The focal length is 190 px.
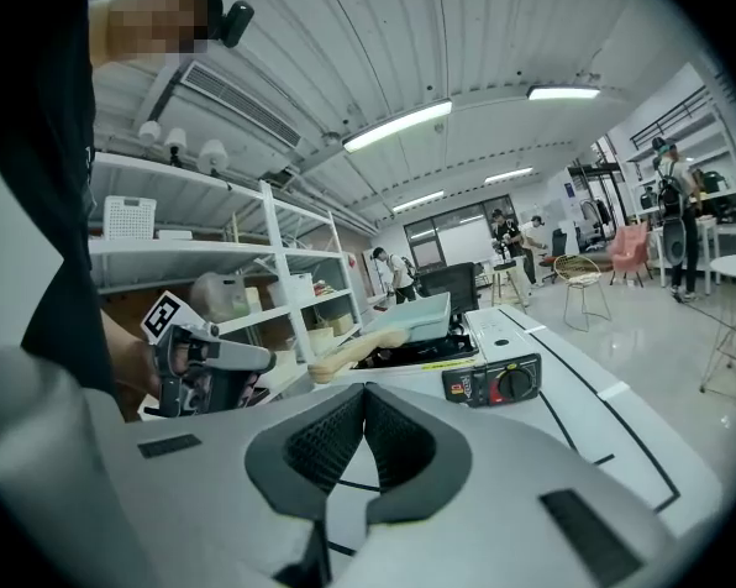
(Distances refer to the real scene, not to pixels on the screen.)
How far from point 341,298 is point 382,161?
2303 mm

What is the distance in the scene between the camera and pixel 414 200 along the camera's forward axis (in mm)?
3840

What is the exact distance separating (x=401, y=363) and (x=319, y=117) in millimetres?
2374

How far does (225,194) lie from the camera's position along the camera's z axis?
932 millimetres

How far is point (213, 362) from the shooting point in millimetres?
161

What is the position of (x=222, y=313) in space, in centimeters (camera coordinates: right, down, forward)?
(-72.0, 10.1, 78.9)

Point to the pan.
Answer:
(420, 315)

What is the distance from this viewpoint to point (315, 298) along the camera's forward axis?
1.55 meters

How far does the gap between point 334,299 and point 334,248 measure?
2.025 ft

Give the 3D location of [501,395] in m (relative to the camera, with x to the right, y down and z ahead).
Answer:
(0.185, 0.143, 0.209)

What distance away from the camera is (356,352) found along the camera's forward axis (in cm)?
18.5

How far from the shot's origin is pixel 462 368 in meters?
0.23

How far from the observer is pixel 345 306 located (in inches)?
87.91

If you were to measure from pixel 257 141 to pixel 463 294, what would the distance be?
2.34 meters

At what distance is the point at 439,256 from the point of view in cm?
453.1

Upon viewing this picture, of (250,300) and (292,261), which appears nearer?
(250,300)

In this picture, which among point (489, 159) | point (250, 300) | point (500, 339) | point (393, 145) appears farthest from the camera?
point (489, 159)

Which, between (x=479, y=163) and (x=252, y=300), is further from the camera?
(x=479, y=163)
